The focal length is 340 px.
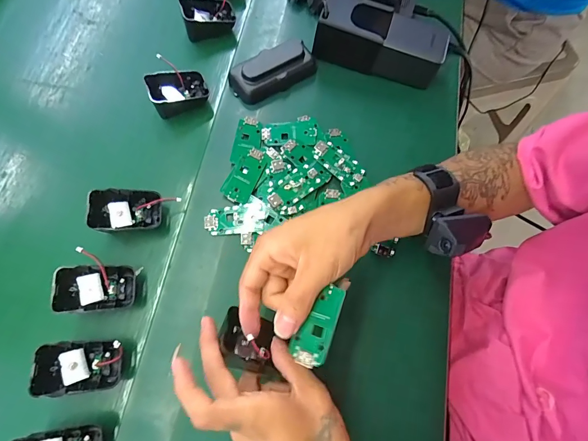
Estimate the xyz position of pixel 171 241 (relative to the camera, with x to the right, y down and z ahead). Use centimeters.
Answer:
(-13.7, 2.3, 37.5)

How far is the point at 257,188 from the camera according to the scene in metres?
0.379

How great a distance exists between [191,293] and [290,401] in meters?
0.157

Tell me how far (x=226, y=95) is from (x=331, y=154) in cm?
15.6

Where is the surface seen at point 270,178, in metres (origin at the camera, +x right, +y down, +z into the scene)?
(-0.027, -0.048, 0.378)

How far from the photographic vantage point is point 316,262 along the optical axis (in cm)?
25.2

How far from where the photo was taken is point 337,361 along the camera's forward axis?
34.2 cm

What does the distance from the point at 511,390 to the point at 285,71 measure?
44.0 centimetres

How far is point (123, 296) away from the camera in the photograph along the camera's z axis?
342 mm

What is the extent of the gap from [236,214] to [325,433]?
8.66 inches

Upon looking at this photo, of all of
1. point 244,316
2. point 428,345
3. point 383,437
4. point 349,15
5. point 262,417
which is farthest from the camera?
point 349,15

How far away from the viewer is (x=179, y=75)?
1.335 feet

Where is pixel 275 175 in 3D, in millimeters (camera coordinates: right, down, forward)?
(-20, -50, 378)

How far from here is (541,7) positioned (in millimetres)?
589

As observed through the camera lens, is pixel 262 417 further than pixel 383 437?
No

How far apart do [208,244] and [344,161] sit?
0.590ft

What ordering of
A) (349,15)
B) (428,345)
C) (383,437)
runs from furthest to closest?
1. (349,15)
2. (428,345)
3. (383,437)

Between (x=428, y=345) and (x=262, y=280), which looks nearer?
(x=262, y=280)

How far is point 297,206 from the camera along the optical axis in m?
0.368

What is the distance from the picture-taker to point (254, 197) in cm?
37.2

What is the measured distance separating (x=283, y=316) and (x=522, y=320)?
0.296 meters

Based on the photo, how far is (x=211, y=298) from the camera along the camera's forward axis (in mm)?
348

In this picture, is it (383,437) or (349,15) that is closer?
(383,437)
